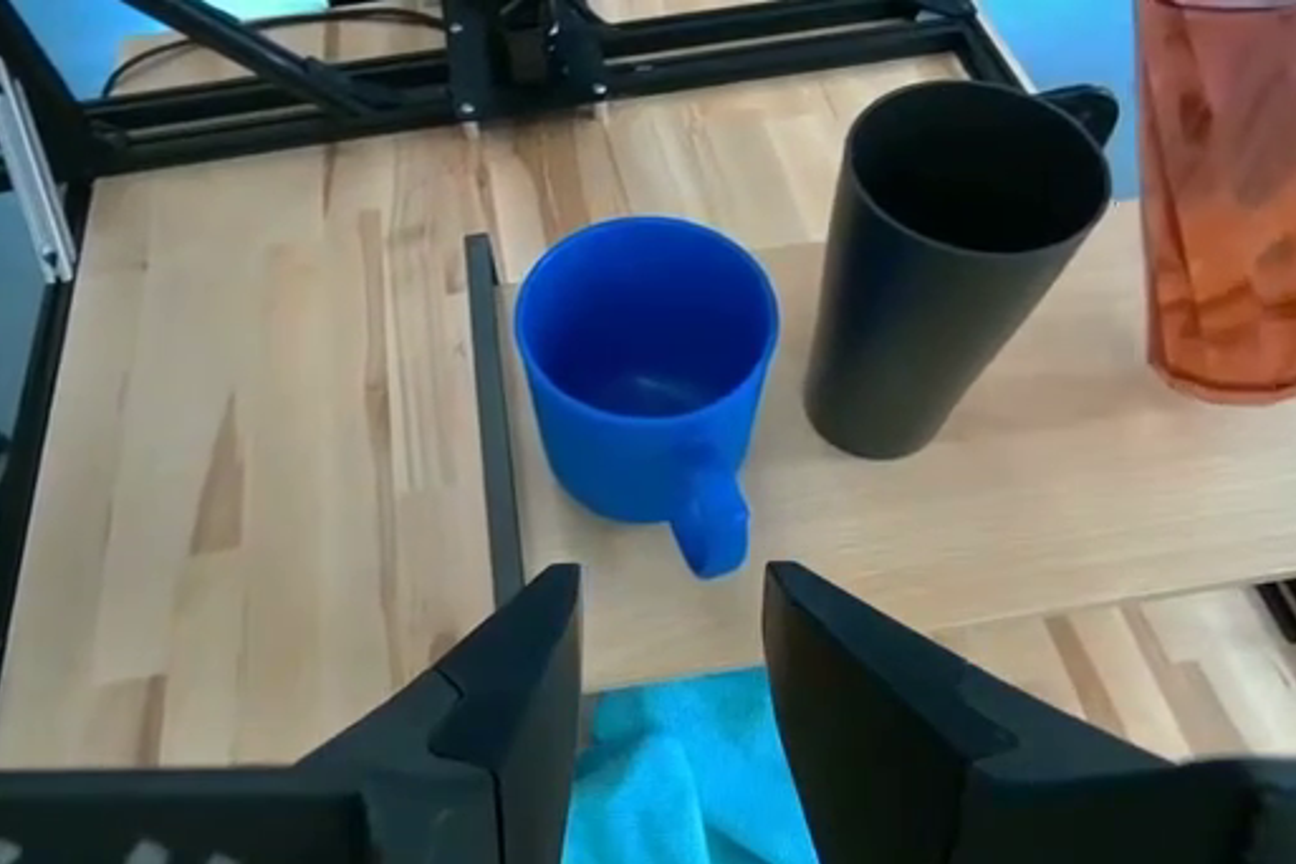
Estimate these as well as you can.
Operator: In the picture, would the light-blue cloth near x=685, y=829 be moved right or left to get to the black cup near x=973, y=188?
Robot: right
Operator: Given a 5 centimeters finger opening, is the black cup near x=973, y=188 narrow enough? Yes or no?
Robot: no
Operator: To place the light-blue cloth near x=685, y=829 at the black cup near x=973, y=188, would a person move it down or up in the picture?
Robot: up
